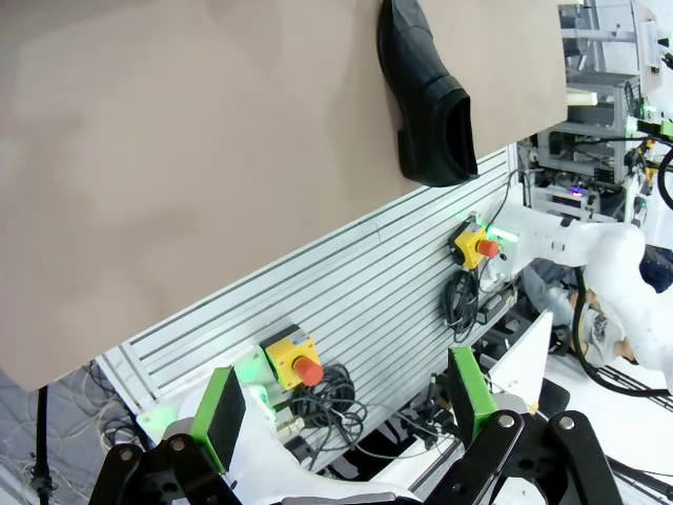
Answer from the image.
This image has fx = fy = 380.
If I drew a straight line from the surface at (628, 53) to the surface at (210, 334), how long would it be in cm? Tell me briefly.
About 473.7 centimetres apart.
The surface at (274, 123) is how far from the camera in cm? Tell me briefly.
38.3 centimetres, roughly.
Camera distance of the surface at (273, 101) in cm? Tell me briefly.
Close to 37.4 centimetres.
how far apart the surface at (274, 123) and the surface at (273, 101)
(Unit: cm) Tell me briefly.
approx 2.4 centimetres
If I'm looking through this camera, how far away is the surface at (371, 116) in cm? Tell me briefly.
Maybe 45.7 centimetres.
How much depth separates the surface at (175, 189) from the surface at (210, 334) in cm? Tell me briefly.
My estimate is 22.1 centimetres.
